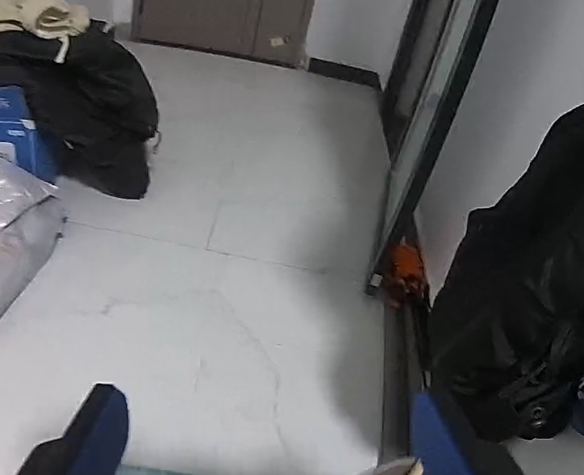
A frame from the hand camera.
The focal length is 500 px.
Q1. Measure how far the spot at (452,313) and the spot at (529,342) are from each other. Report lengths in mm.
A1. Best guess: 173 mm.

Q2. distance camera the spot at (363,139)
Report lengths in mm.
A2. Roughly 1875 mm.

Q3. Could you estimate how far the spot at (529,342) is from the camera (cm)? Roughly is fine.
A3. The spot at (529,342) sits about 46 cm away.

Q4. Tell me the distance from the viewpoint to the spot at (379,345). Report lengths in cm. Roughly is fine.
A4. Approximately 108 cm.

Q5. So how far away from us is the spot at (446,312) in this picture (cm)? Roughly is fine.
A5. 66 cm or so.

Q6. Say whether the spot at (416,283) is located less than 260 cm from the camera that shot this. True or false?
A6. true

